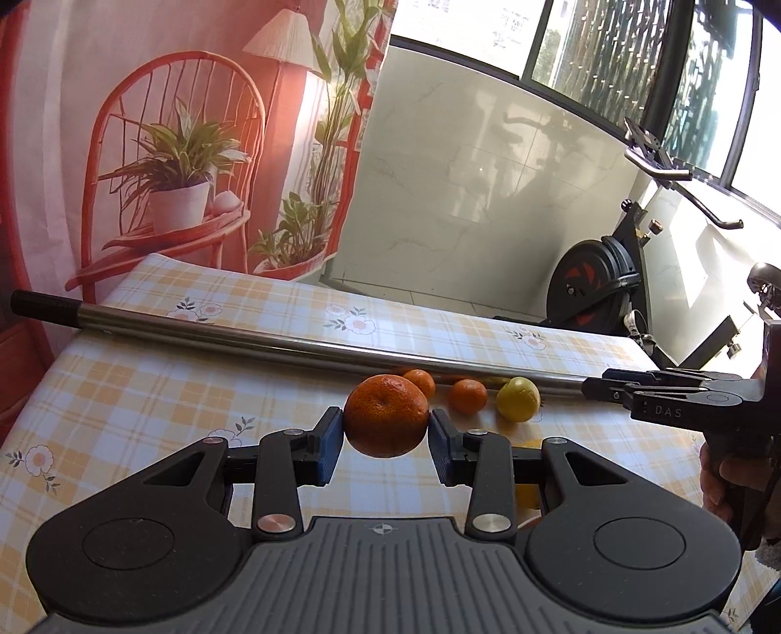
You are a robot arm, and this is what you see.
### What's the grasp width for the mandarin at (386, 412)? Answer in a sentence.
The mandarin at (386, 412) is approximately 31 millimetres in width.

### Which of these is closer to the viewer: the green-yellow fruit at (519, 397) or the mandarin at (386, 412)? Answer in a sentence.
Between the green-yellow fruit at (519, 397) and the mandarin at (386, 412), the lens is nearest to the mandarin.

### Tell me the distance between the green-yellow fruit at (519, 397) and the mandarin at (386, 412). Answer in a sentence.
The green-yellow fruit at (519, 397) and the mandarin at (386, 412) sit about 262 millimetres from each other.

